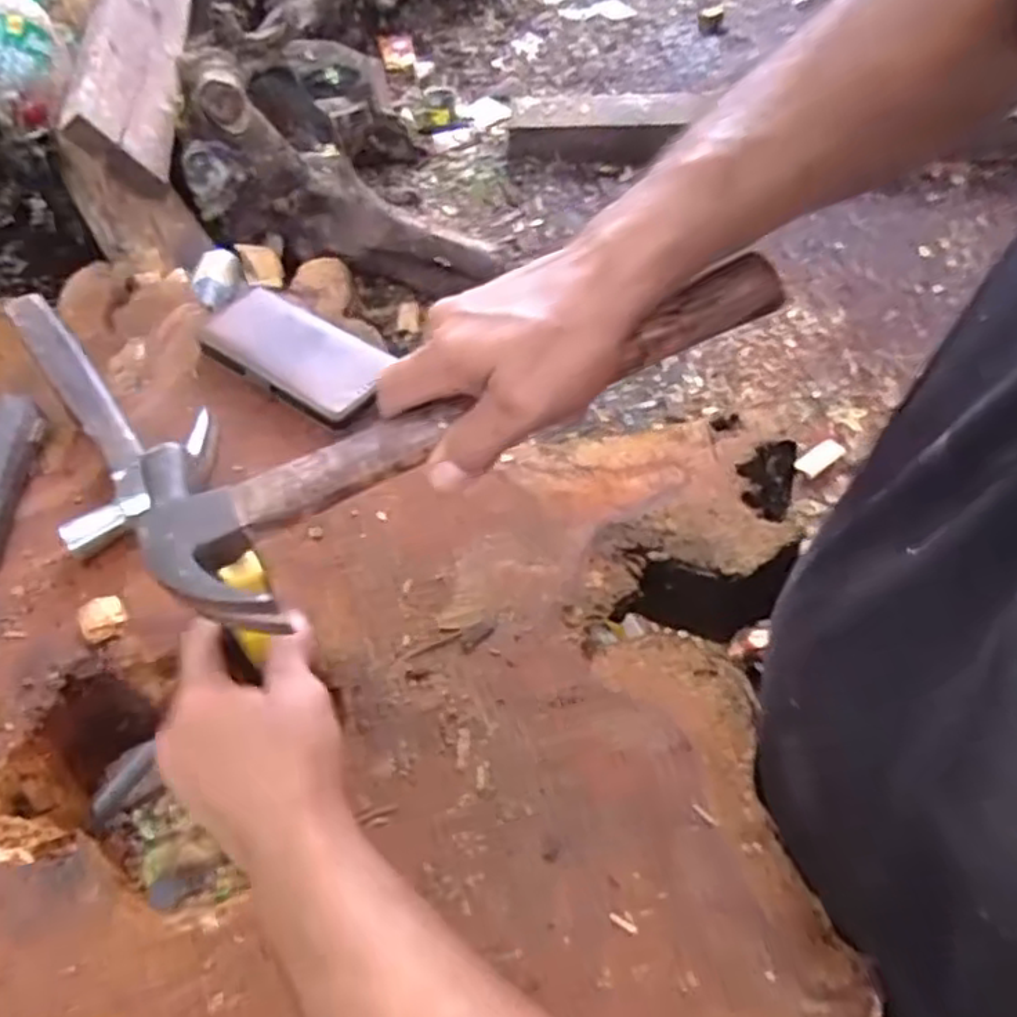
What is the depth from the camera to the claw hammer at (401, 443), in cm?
39.7
